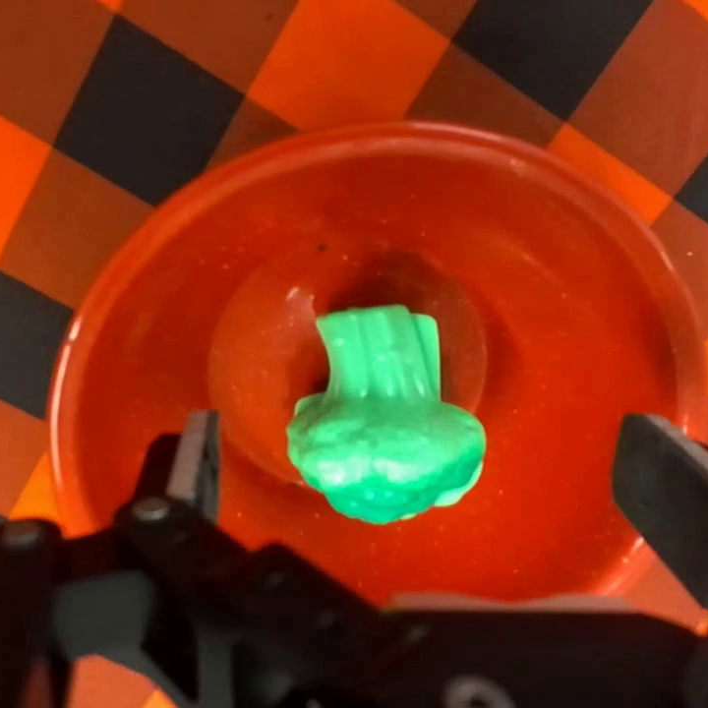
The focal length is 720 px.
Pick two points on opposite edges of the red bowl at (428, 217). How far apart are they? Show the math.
Real size ≈ 14.9 cm
Edges: (90, 290), (701, 427)
Size in pixels = √((701 − 90)² + (427 − 290)²) = 626 px
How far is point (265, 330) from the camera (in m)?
0.223
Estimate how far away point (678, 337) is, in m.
0.167
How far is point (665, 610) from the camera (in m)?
0.268
